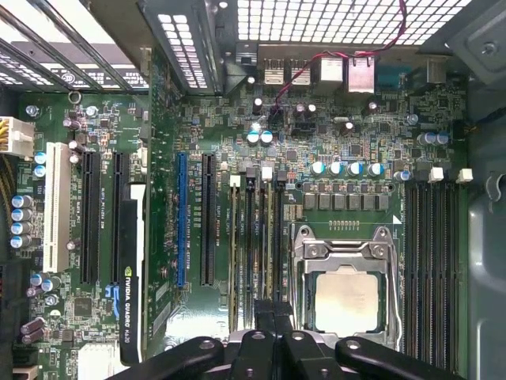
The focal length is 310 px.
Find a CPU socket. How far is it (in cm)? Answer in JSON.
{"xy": [346, 300], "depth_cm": 21.3}
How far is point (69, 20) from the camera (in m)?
0.135
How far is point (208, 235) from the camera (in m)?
0.217
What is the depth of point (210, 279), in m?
0.213
